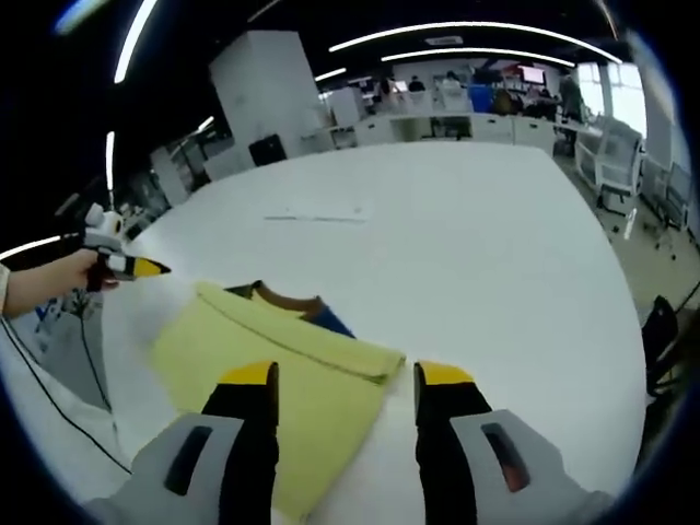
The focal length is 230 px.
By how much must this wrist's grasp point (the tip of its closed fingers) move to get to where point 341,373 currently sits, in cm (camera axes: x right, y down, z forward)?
(-1.6, 4.4, 6.6)

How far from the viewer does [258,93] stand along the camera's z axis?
2372 millimetres

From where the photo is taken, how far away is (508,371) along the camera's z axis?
5.87 inches

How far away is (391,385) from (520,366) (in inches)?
4.69

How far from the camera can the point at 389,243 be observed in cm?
33.4

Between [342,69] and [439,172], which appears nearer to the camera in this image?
[439,172]

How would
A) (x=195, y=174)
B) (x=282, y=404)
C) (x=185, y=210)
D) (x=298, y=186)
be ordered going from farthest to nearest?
1. (x=195, y=174)
2. (x=185, y=210)
3. (x=298, y=186)
4. (x=282, y=404)

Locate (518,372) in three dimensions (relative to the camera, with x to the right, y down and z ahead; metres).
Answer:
(0.149, 0.094, 0.143)

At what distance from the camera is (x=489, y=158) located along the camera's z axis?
0.530 metres

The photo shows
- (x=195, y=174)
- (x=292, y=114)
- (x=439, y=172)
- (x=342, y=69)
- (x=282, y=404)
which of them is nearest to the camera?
(x=282, y=404)

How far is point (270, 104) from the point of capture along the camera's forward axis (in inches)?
97.56

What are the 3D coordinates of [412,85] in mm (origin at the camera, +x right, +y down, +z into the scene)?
(1836, -4935, 4849)

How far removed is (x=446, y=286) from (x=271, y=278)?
25.0cm

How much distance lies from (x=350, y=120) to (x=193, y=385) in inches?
100.91

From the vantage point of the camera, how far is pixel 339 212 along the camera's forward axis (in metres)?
0.457

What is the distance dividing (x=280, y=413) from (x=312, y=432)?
37 millimetres

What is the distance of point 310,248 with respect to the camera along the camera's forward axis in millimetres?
383

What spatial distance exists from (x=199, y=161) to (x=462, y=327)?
273.78 inches

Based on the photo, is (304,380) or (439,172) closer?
(304,380)

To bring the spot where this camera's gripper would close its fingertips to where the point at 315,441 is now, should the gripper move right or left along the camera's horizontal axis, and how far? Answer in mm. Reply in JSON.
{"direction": "left", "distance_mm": 37}

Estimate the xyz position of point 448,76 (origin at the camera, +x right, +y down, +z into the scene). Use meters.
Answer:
(2.485, -4.564, 3.834)

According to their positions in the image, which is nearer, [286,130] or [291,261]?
[291,261]

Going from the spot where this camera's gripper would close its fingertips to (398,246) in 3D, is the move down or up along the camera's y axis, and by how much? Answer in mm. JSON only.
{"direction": "up", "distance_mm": 80}

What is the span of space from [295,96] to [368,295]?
346.3 cm

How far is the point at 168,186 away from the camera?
4.725 m

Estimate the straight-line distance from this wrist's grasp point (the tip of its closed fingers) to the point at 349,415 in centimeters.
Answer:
7.6

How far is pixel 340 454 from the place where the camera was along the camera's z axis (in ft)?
0.441
